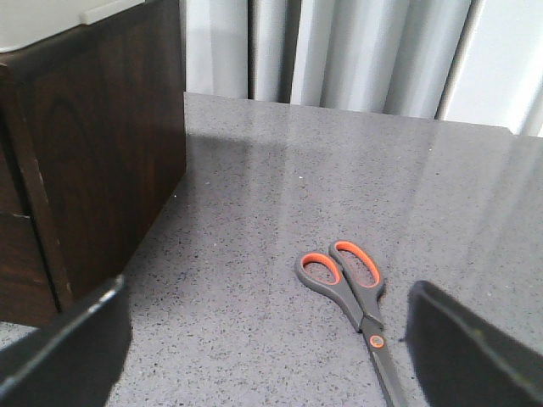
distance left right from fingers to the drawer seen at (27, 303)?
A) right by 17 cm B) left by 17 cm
B
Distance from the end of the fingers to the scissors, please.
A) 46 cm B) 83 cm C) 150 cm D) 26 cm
D
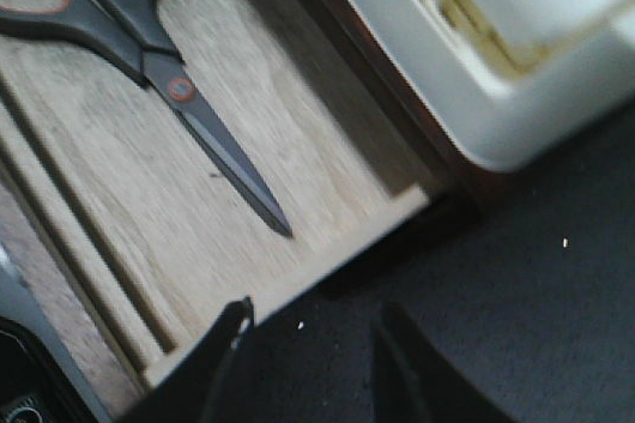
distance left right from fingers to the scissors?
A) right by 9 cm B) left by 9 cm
B
